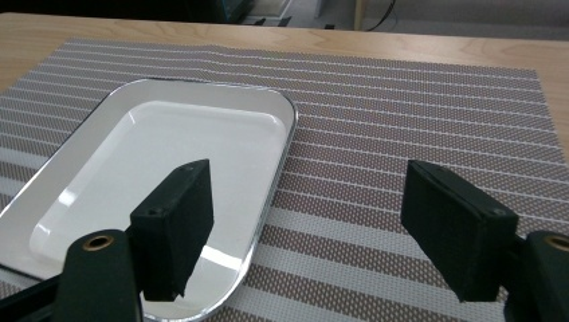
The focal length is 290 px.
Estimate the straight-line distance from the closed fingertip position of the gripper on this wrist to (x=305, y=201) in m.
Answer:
0.060

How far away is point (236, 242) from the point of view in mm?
160

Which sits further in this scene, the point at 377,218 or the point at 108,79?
the point at 108,79

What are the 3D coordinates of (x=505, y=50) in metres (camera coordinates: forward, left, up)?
(0.230, -0.176, 0.088)

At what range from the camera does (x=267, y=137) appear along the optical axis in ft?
0.665

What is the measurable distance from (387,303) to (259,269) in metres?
0.063

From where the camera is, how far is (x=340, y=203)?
0.548 ft

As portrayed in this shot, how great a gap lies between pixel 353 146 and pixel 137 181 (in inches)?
5.69

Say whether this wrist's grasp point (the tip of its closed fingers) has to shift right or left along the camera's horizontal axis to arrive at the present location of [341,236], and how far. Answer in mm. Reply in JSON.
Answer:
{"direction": "right", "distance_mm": 22}

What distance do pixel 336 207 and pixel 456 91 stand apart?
12.9 cm

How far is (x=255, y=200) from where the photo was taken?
0.174m

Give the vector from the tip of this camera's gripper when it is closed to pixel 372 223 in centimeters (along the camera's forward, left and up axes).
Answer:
(4.5, -3.9, -2.7)

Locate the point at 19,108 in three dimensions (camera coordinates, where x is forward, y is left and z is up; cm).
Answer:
(26.0, 23.7, 4.7)

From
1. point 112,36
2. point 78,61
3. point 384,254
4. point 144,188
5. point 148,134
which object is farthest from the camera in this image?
point 112,36

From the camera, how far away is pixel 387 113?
204 mm

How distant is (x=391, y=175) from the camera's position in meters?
0.174

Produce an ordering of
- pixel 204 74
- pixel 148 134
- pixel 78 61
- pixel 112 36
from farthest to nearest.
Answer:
pixel 112 36, pixel 78 61, pixel 204 74, pixel 148 134

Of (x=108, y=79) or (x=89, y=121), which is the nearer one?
(x=89, y=121)

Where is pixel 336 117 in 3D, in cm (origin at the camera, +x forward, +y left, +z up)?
(20.8, -3.7, 3.1)

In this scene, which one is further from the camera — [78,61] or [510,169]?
[78,61]

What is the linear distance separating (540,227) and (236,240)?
0.156 metres

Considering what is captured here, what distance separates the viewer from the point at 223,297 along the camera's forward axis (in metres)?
0.132

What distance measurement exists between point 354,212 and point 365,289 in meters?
0.040

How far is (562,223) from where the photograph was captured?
0.479ft

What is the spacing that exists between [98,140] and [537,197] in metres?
0.282

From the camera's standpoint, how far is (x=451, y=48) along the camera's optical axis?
23.9 centimetres

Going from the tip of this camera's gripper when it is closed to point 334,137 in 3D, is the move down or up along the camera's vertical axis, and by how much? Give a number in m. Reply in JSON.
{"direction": "up", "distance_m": 0.022}
